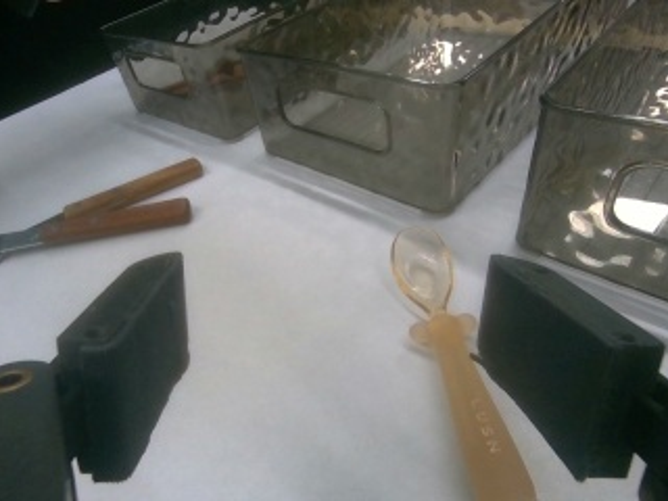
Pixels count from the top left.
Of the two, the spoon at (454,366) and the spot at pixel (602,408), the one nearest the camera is the spot at pixel (602,408).
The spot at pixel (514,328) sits 9 centimetres from the camera.
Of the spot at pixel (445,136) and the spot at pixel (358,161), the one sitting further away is the spot at pixel (358,161).
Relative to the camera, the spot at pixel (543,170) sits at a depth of 20 centimetres.
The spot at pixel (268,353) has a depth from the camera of 21 centimetres.
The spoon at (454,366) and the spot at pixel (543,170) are 9 centimetres apart.
